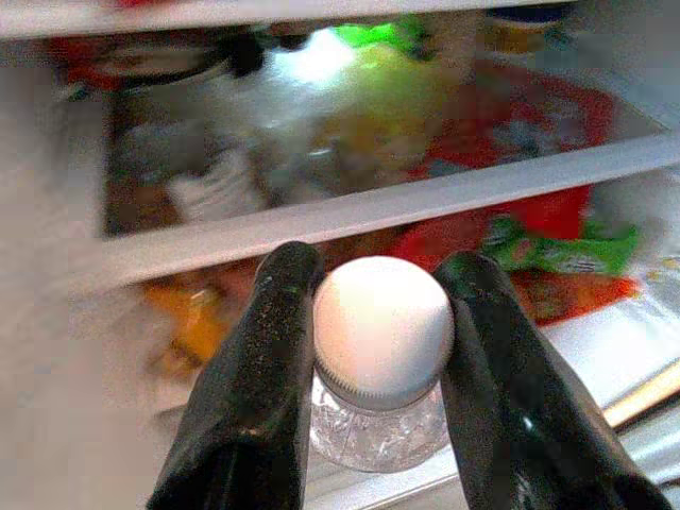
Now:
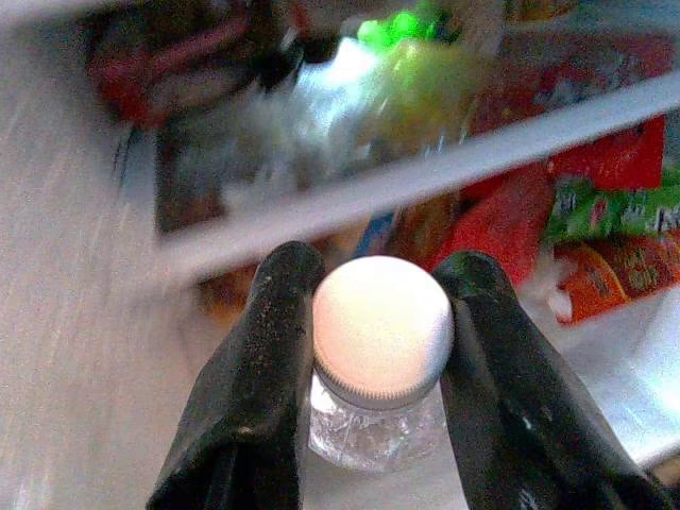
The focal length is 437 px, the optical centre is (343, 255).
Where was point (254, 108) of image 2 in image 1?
[217, 89]
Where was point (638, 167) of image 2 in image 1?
[562, 219]
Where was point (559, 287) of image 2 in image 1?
hidden
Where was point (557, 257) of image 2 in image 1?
hidden
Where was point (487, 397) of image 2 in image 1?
on the gripper
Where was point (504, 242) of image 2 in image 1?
[435, 264]
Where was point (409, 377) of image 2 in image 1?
moved
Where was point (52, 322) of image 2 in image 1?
out of view
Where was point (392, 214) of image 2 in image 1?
hidden
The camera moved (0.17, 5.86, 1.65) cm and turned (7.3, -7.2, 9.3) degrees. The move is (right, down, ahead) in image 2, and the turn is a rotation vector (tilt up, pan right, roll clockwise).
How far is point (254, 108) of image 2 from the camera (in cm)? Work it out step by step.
In image 1: (217, 89)
Lens distortion: small
Without the rotation = (217, 89) rotated by (-7.3, 7.2, -9.3) degrees = (259, 170)
Disparity in y = 170 − 108 = 62 px
Pixels from centre = 170 − 255 = -85 px
Depth = (focal length × move down − pixels from centre × move ahead) / disparity = (437 × 5.86 − (-85) × 1.65) / 62 = (2560.82 − (-140.25)) / 62 = 2701.07 / 62 = 43.6 cm
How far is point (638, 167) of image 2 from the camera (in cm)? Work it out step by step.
In image 1: (562, 219)
Lens distortion: small
Without the rotation = (562, 219) rotated by (-7.3, 7.2, -9.3) degrees = (628, 232)
Disparity in y = 232 − 167 = 65 px
Pixels from centre = 232 − 255 = -23 px
Depth = (focal length × move down − pixels from centre × move ahead) / disparity = (437 × 5.86 − (-23) × 1.65) / 65 = (2560.82 − (-37.95)) / 65 = 2598.77 / 65 = 40.0 cm
